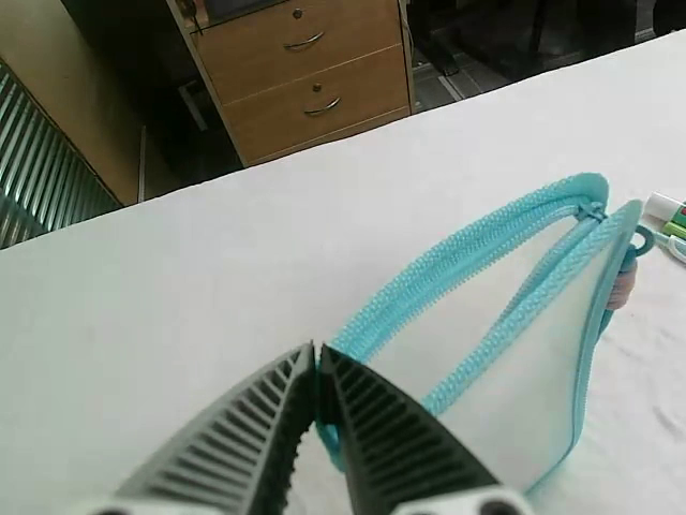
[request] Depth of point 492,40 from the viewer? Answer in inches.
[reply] 100.2 in
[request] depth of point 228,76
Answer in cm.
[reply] 151.7 cm
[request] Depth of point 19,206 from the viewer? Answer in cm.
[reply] 107.8 cm
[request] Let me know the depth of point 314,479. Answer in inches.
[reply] 14.6 in
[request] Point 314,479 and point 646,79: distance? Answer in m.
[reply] 0.582 m
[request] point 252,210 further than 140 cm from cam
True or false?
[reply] false
